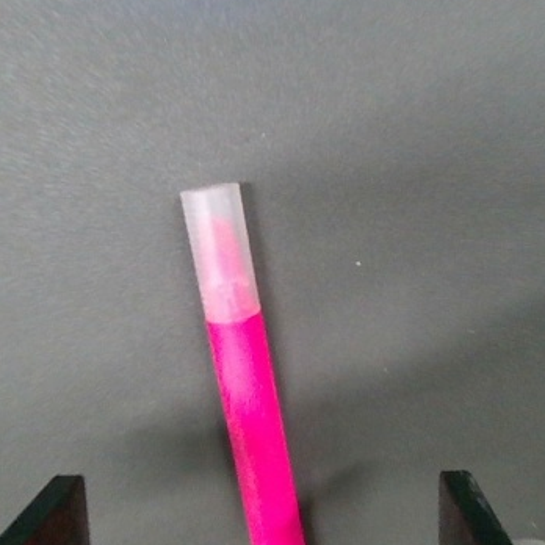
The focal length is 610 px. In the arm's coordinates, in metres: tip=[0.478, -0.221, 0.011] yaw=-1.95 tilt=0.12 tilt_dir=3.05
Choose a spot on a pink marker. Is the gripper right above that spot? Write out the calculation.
Pink marker: at (243, 418)
Spot straight below the gripper: (266, 491)
Offset right in the image: about -0.005 m
Offset up in the image: about 0.024 m
Image right, in the arm's axes = (cos(yaw), sin(yaw)) = (cos(-1.95), sin(-1.95)) = (-0.370, -0.929)
Image up, in the arm's axes = (-sin(yaw), cos(yaw)) = (0.929, -0.370)
Move = offset right * image right + offset up * image up = -0.005 * (-0.370, -0.929) + 0.024 * (0.929, -0.370) = (0.024, -0.004) m
Target = tip + move = (0.478, -0.221) + (0.024, -0.004) = (0.502, -0.225) m
Distance to move = sqrt(0.024^2 + (-0.004)^2) = 0.024 m
Lined up (within 0.02 m)? 0.024 >= 0.02, so no
